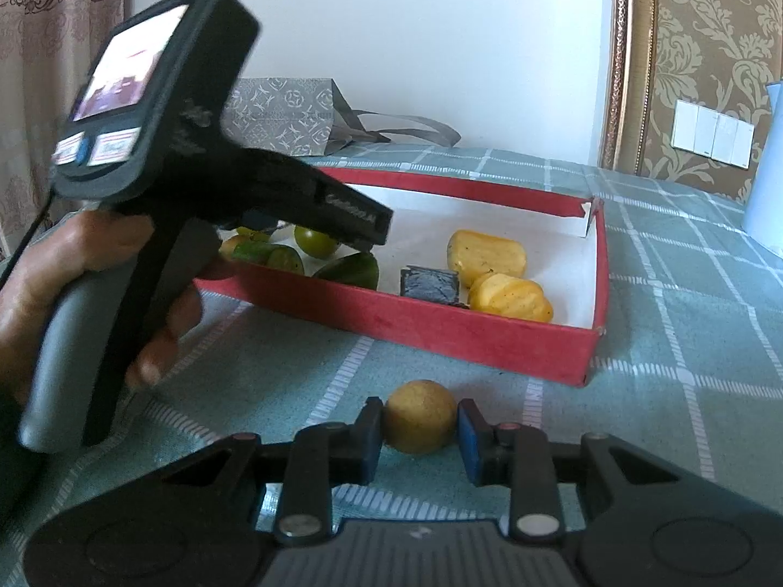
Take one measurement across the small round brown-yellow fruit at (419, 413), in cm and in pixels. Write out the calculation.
Physical size ≈ 2.6 cm
Edges: (419, 380), (419, 454)
Size in the image = 454 - 380 = 74 px
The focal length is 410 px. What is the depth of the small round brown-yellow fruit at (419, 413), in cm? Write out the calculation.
Depth = focal length · physical size / size in the image = 410 · 2.6 / 74 = 14.4 cm
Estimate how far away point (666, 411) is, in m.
0.173
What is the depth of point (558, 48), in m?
0.628
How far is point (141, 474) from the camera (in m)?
0.136
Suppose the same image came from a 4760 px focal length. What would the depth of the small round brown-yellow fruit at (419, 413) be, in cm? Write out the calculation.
Depth = focal length · physical size / size in the image = 4760 · 2.6 / 74 = 167.2 cm
